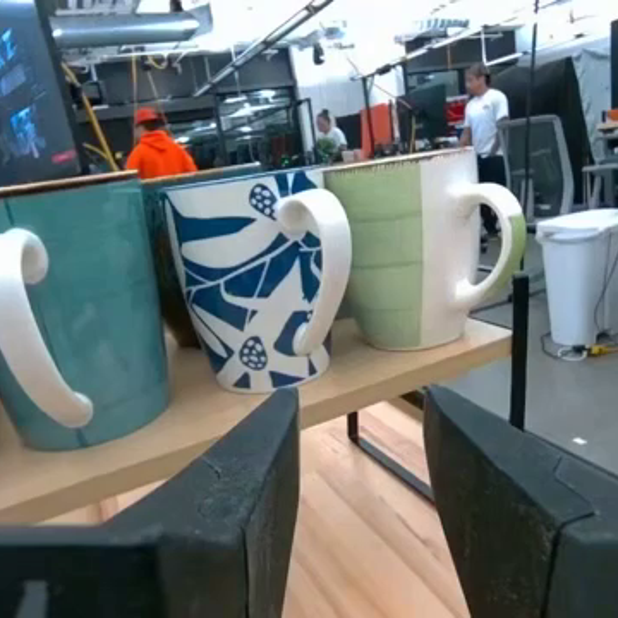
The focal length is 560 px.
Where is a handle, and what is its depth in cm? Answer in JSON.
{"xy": [12, 256], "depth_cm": 19.9}
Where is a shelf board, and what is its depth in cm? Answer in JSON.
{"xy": [16, 486], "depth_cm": 23.2}
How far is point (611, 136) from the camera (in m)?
2.591
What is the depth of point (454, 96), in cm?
425.9
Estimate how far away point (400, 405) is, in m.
0.570
